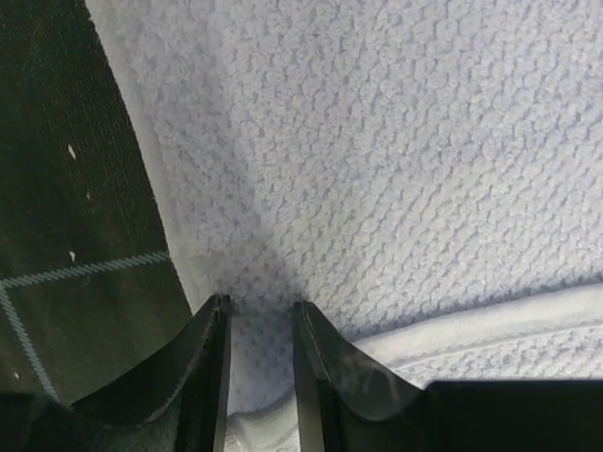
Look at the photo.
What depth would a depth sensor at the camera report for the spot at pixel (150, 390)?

3.1 inches

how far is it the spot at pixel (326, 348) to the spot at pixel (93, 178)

3.1 inches

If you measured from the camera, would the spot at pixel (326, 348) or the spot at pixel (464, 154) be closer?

The spot at pixel (326, 348)

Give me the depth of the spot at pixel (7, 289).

5.7 inches

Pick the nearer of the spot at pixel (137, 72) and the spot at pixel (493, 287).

The spot at pixel (137, 72)

